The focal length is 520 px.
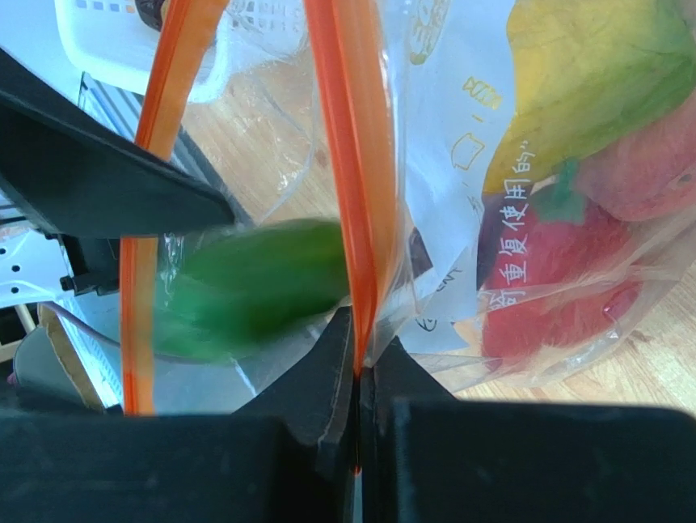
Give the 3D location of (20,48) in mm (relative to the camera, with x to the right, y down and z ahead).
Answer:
(-397, -259, 633)

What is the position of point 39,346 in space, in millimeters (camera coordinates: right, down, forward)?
(-836, 229, 1422)

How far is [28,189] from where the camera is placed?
159 millimetres

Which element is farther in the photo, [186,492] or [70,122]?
[70,122]

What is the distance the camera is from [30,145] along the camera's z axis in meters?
0.145

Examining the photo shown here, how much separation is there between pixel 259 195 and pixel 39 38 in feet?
1.258

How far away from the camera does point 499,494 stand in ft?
0.101

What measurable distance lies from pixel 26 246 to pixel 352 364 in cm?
44.3

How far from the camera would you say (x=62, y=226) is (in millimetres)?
170

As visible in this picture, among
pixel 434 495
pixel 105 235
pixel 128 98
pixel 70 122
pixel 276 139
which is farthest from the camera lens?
pixel 128 98

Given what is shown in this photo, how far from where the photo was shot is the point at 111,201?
6.20 inches

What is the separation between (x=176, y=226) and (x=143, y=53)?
15.16 inches

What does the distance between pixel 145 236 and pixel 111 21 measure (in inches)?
16.53

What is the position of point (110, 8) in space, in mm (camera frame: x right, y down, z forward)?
(-222, -236, 486)

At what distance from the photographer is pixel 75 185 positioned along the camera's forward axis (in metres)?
0.154

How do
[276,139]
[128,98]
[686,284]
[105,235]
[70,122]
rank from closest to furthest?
1. [70,122]
2. [105,235]
3. [686,284]
4. [276,139]
5. [128,98]

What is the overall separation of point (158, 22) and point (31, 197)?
1.251ft

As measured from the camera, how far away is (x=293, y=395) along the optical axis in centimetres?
8.6

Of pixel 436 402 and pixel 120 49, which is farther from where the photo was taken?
pixel 120 49

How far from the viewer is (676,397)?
284 mm

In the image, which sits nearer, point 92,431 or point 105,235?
point 92,431

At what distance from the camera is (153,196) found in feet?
0.503

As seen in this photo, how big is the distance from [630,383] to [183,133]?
0.485 meters
